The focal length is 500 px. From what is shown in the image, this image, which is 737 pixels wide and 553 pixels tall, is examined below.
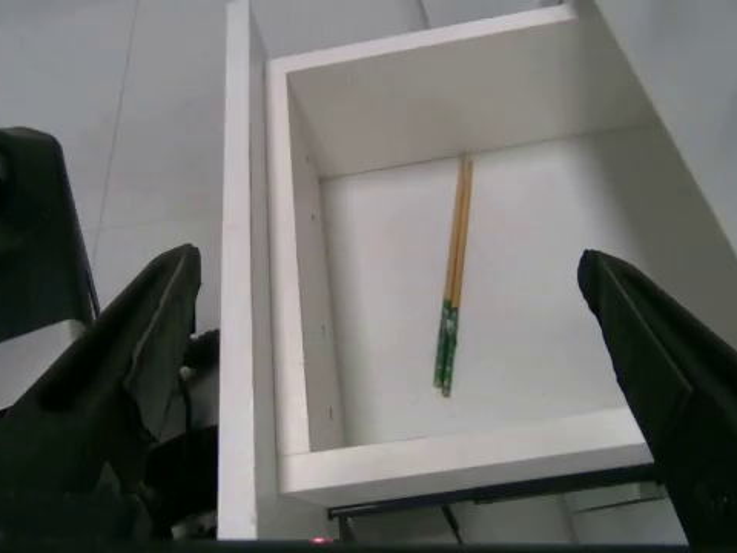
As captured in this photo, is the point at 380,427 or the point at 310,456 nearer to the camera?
the point at 310,456

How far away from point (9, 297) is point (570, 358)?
16.50 inches

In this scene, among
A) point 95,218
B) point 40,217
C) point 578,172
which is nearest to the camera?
point 40,217

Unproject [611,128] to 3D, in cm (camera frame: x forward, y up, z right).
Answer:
(49.0, 14.4, 23.5)

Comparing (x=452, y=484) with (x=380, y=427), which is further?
(x=380, y=427)

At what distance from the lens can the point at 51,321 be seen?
13.14 inches

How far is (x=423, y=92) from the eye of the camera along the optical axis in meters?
0.44

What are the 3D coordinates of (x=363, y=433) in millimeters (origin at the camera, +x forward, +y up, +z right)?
(393, -123, -5)

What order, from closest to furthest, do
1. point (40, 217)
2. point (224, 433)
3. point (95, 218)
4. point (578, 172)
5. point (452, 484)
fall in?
point (224, 433)
point (452, 484)
point (40, 217)
point (578, 172)
point (95, 218)

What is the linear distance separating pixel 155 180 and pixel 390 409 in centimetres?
88.2

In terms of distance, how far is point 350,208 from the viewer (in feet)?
1.63

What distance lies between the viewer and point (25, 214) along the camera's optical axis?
1.220 ft

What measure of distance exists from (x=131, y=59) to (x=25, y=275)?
115.7 cm

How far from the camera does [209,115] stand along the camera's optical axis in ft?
3.71

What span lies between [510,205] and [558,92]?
4.15 inches

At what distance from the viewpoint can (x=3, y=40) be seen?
1442mm

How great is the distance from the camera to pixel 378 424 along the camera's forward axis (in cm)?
39.5

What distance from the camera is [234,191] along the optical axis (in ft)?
0.99

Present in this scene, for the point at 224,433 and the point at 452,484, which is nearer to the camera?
the point at 224,433

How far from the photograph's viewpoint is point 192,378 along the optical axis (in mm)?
647

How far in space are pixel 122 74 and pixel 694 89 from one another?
134.9 centimetres

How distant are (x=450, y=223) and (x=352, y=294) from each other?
11.5 centimetres

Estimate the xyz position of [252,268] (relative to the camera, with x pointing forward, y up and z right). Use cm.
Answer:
(27.9, 0.5, -6.5)
